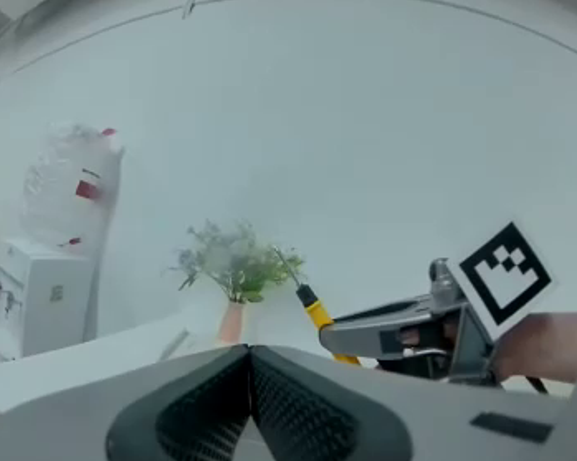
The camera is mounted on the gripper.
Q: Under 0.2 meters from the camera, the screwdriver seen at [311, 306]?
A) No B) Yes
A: A
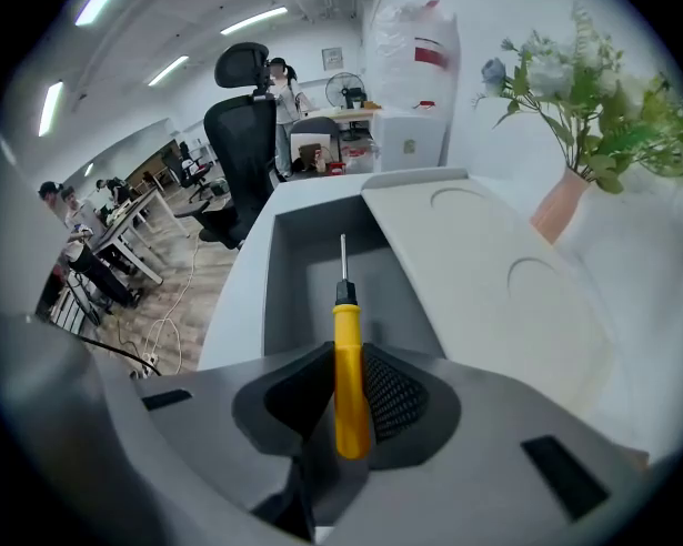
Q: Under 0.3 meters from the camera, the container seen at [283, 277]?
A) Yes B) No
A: A
